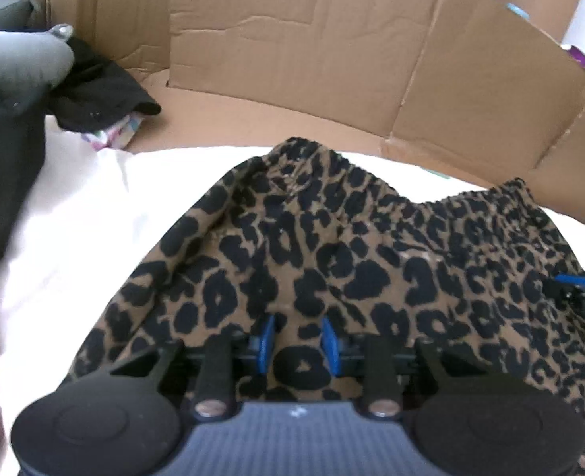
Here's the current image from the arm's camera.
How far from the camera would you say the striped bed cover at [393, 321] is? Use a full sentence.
No striped bed cover in view, so I can't say.

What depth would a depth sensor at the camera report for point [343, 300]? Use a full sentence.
Measured from the camera, point [343, 300] is 5.9 in away.

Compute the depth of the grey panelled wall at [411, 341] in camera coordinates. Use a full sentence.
I don't see any grey panelled wall in this image.

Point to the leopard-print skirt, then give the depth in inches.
[361, 257], 6.5 in

